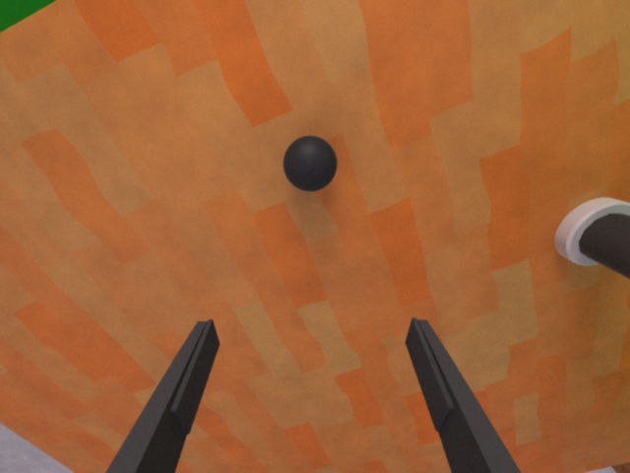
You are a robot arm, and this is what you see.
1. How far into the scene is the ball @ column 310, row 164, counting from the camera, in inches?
9.8 inches
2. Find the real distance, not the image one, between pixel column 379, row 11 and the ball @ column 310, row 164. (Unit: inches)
6.2 inches
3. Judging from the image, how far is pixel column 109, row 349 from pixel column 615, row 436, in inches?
39.4 inches
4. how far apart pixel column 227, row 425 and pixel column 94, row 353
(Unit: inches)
10.4 inches
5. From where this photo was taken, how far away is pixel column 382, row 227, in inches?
13.4 inches
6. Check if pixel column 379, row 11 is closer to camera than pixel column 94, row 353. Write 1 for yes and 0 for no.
1
